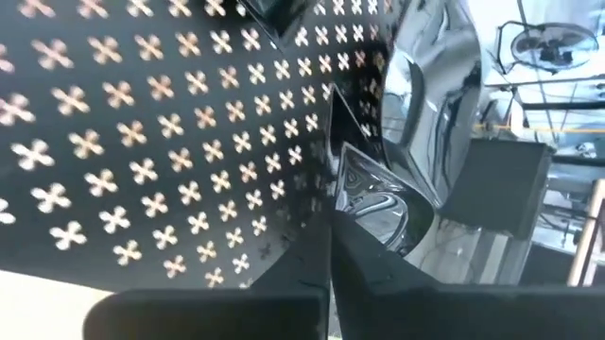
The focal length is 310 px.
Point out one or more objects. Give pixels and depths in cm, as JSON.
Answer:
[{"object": "glossy plate", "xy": [410, 161], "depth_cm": 15.8}]

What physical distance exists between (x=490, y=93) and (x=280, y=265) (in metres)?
3.090

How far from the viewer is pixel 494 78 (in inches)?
99.05

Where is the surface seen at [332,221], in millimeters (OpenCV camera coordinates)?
(10, 15, 95)

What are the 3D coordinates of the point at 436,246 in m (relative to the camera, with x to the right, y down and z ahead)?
(1.045, 0.557, 2.341)

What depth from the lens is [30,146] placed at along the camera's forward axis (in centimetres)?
7.3

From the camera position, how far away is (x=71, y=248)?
0.081m

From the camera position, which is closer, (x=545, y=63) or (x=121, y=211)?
(x=121, y=211)

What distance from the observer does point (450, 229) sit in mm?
2311

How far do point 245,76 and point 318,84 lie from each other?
0.113 feet

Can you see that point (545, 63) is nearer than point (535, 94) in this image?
Yes

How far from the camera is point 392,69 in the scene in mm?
142

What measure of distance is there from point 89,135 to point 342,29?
10.3 cm

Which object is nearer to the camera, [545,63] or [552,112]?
[545,63]

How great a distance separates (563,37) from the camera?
2.298 meters

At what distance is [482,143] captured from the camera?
2105mm

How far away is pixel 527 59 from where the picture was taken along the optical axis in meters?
2.564

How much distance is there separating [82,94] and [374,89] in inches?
4.69
